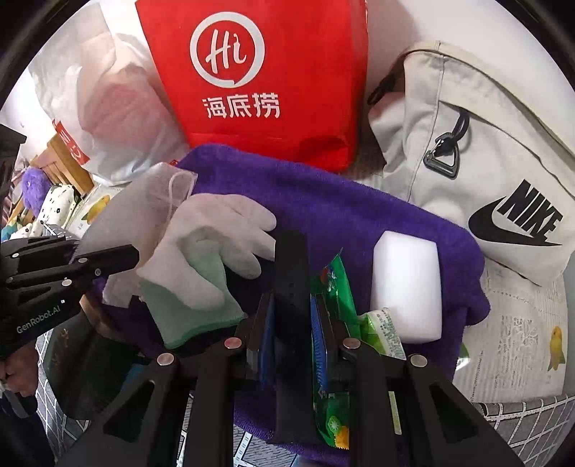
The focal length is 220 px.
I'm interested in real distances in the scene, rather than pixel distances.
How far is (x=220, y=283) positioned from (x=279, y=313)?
51mm

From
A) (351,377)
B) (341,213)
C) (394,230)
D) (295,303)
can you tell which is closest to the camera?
(351,377)

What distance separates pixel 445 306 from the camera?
132mm

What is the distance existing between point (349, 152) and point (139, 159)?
0.924ft

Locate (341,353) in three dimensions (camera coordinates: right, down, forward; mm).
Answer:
(19, 41, 75)

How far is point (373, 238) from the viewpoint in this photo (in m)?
0.190

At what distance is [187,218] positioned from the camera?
12.7 cm

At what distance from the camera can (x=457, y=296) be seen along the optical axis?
13.0 cm

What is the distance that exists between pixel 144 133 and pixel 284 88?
0.211m

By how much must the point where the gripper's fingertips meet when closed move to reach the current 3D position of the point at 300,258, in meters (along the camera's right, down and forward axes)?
(0.004, -0.028, 0.007)

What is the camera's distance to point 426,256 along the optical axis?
14.8cm

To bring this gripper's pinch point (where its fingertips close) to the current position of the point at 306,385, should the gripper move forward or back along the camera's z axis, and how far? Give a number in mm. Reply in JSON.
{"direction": "back", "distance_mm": 36}

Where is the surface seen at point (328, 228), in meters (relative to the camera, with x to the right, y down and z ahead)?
(0.034, -0.015, 0.202)

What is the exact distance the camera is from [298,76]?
14.7cm

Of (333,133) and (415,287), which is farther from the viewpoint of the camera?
(333,133)

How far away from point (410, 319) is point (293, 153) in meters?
0.192

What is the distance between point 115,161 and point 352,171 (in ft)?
1.084

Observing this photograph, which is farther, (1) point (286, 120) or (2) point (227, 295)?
(1) point (286, 120)

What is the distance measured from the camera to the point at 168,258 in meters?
0.112

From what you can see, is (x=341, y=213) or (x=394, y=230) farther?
(x=341, y=213)

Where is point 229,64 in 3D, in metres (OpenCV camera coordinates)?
(-0.058, -0.167, 0.149)

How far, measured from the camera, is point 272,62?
0.140 metres

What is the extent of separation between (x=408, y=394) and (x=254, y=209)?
171 mm

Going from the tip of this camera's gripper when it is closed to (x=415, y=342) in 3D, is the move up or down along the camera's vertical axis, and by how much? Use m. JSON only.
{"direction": "down", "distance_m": 0.031}

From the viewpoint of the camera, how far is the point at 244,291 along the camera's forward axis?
17.8 cm

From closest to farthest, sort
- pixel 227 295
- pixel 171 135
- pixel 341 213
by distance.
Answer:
pixel 227 295, pixel 341 213, pixel 171 135

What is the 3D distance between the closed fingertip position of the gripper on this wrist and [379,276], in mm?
67
